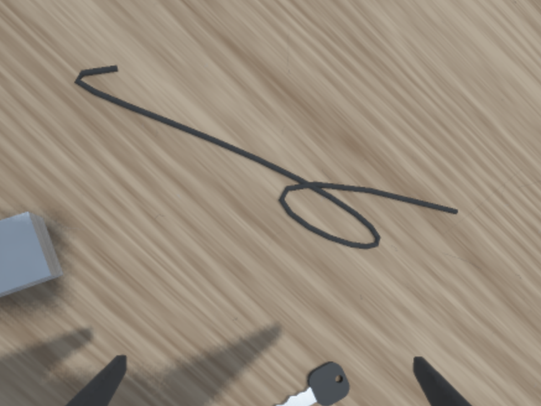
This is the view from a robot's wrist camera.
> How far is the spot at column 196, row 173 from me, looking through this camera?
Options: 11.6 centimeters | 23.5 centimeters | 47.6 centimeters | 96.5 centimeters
23.5 centimeters
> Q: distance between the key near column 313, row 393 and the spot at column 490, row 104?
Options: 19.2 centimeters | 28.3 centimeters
19.2 centimeters
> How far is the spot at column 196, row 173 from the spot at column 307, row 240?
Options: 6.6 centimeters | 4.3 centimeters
6.6 centimeters
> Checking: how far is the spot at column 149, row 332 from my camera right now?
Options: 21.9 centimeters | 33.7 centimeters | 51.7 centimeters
21.9 centimeters
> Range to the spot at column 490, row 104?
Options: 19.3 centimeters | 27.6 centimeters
27.6 centimeters
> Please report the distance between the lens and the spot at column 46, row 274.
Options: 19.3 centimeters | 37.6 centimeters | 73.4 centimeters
19.3 centimeters
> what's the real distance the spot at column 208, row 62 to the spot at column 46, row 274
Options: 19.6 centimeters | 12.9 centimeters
12.9 centimeters
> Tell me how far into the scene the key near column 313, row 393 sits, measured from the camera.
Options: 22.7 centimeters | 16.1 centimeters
22.7 centimeters
